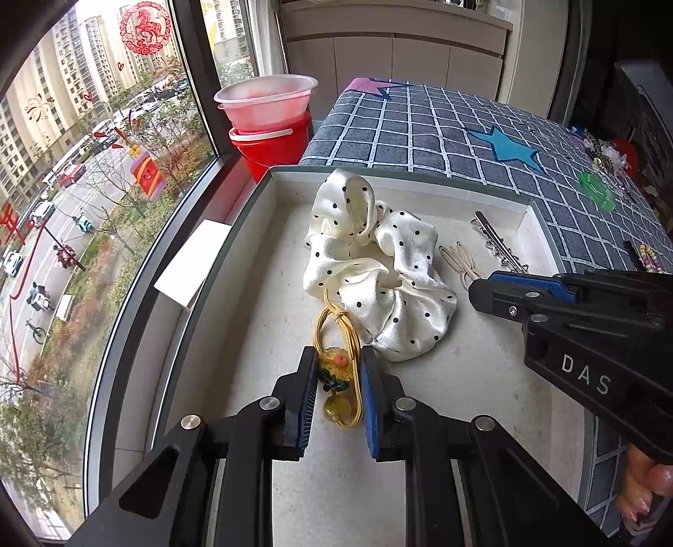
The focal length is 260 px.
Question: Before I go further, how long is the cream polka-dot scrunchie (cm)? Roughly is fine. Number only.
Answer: 9

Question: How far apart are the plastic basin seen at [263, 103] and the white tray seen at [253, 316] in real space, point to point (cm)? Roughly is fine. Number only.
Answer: 84

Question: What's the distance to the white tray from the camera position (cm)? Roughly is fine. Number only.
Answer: 15

